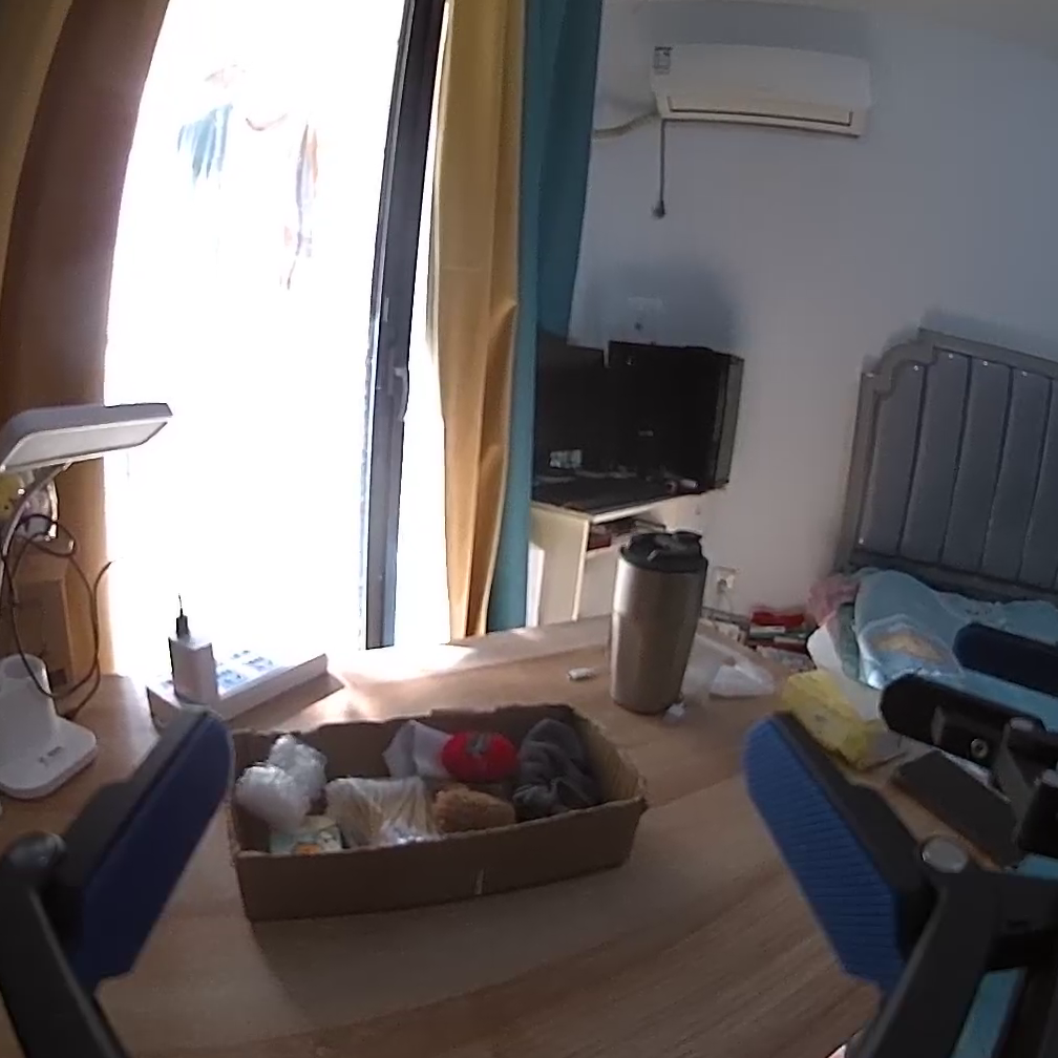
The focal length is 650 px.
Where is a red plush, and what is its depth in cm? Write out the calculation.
Position in the image: (478, 759)
Endpoints: (441, 758), (517, 758)
Size in pixels = 517 − 441 = 76 px
Real size ≈ 5.3 cm
Distance = focal length × real size / size in pixels = 650 × 5.3 / 76 = 45.3 cm
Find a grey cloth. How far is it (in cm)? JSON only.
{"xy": [553, 778], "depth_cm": 44.4}
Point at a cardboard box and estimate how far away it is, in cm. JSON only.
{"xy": [589, 840], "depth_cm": 37.4}
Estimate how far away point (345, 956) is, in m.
0.31
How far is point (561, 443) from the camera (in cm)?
202.1
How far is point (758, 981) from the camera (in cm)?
29.0
